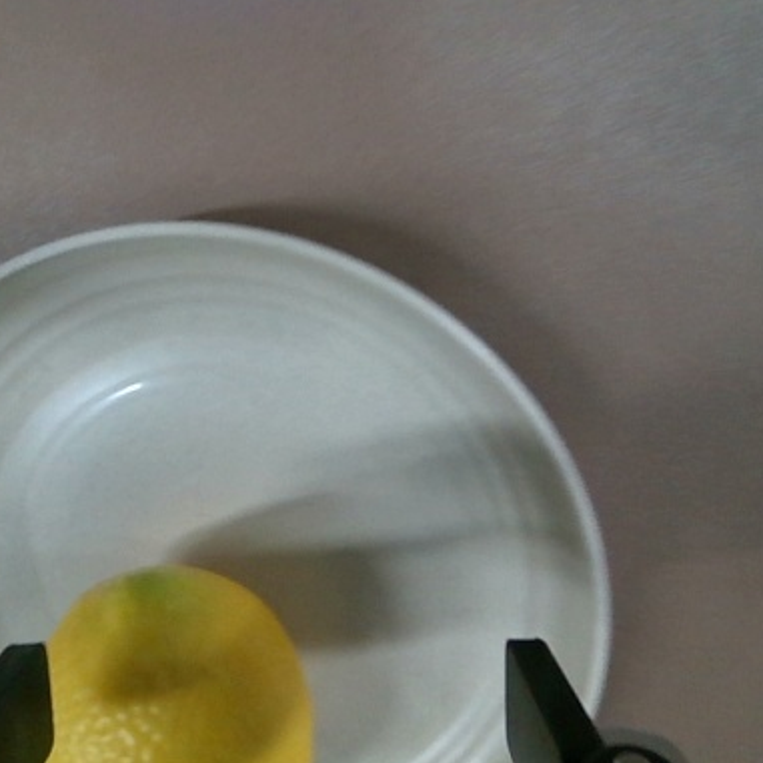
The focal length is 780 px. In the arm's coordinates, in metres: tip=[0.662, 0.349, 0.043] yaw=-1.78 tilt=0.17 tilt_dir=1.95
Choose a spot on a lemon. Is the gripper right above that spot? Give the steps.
Lemon: at (181, 705)
Where the gripper would land: (309, 568)
Gap right in the image: about -0.018 m
Gap up in the image: about -0.007 m
Image right, in the arm's axes = (cos(yaw), sin(yaw)) = (cos(-1.78), sin(-1.78)) = (-0.208, -0.978)
Image up, in the arm's axes = (-sin(yaw), cos(yaw)) = (0.978, -0.208)
Move = gap right * image right + gap up * image up = -0.018 * (-0.208, -0.978) + (-0.007) * (0.978, -0.208) = (-0.003, 0.019) m
New position = tip + move = (0.662, 0.349) + (-0.003, 0.019) = (0.659, 0.368) m
Length of the move = sqrt((-0.003)^2 + 0.019^2) = 0.019 m
Lined up (within 0.02 m)? 0.019 < 0.02, so yes
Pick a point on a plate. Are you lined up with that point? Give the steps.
Plate: at (235, 401)
Where the gripper would land: (309, 568)
Gap right in the image: about -0.018 m
Gap up in the image: about 0.044 m
Image right, in the arm's axes = (cos(yaw), sin(yaw)) = (cos(-1.78), sin(-1.78)) = (-0.208, -0.978)
Image up, in the arm's axes = (-sin(yaw), cos(yaw)) = (0.978, -0.208)
Move = gap right * image right + gap up * image up = -0.018 * (-0.208, -0.978) + 0.044 * (0.978, -0.208) = (0.047, 0.008) m
New position = tip + move = (0.662, 0.349) + (0.047, 0.008) = (0.709, 0.357) m
Length of the move = sqrt(0.047^2 + 0.008^2) = 0.048 m
Lined up (within 0.02 m)? 0.048 >= 0.02, so no
